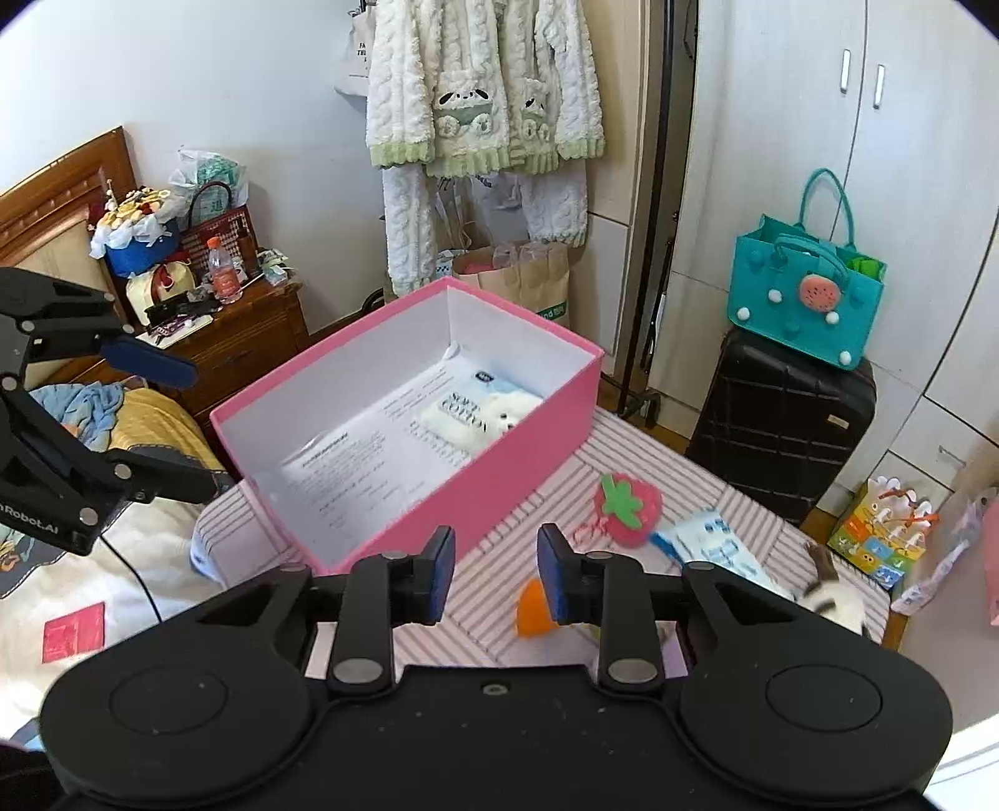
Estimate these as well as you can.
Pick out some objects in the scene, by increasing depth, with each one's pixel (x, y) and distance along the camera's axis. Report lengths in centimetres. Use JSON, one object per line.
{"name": "white brown plush toy", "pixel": [831, 597], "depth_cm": 25.1}
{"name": "orange object", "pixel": [534, 618], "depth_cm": 30.2}
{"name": "pink box", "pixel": [333, 381], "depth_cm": 42.3}
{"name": "white cotton package", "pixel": [472, 413], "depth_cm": 44.4}
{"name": "teal tote bag", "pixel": [820, 299], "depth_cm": 62.6}
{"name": "white fluffy coat", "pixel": [457, 87], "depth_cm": 70.8}
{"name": "black suitcase", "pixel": [778, 423], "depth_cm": 79.1}
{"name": "colorful gift bag", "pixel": [868, 543], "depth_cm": 84.5}
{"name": "wooden nightstand", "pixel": [253, 335], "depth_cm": 99.8}
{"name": "brown paper bag", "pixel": [541, 286], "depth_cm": 115.4}

